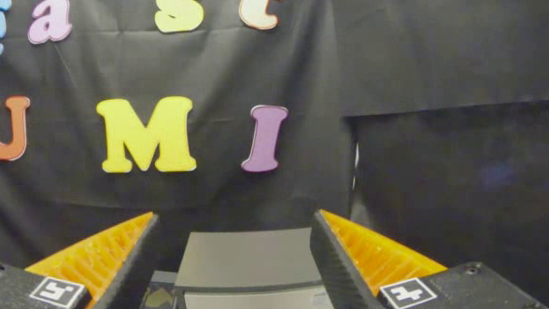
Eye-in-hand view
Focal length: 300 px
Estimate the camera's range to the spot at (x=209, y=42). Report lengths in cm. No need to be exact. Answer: Depth: 105 centimetres.
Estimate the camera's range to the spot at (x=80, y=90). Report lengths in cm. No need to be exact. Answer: Depth: 94 centimetres.
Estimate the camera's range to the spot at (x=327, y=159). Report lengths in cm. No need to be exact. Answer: Depth: 116 centimetres.
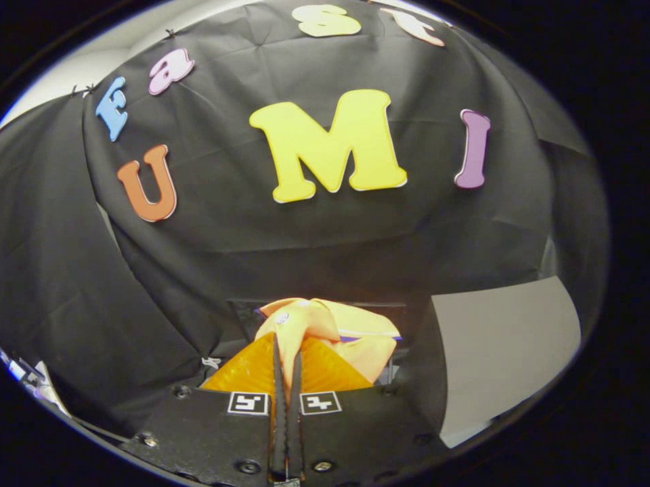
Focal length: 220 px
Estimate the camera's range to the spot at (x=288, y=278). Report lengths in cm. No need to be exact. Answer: Depth: 74 centimetres.
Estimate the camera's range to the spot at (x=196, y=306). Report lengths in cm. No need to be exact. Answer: Depth: 90 centimetres.
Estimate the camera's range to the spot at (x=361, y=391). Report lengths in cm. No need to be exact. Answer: Depth: 7 centimetres.
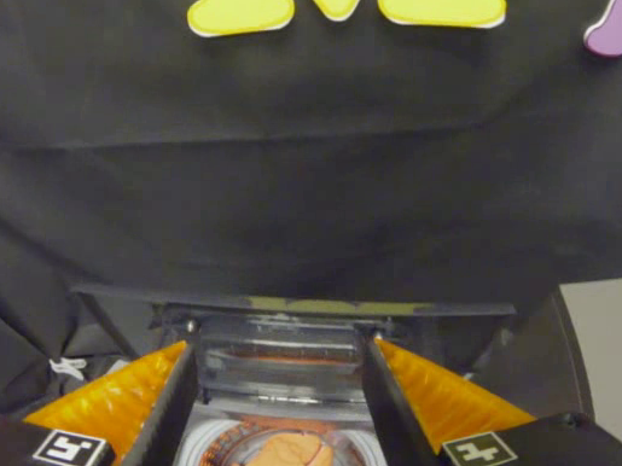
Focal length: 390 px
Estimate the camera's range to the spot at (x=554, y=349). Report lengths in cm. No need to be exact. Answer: Depth: 26 centimetres.
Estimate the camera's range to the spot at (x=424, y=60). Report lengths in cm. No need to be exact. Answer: Depth: 41 centimetres.
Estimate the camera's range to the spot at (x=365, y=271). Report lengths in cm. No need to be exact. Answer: Depth: 78 centimetres.
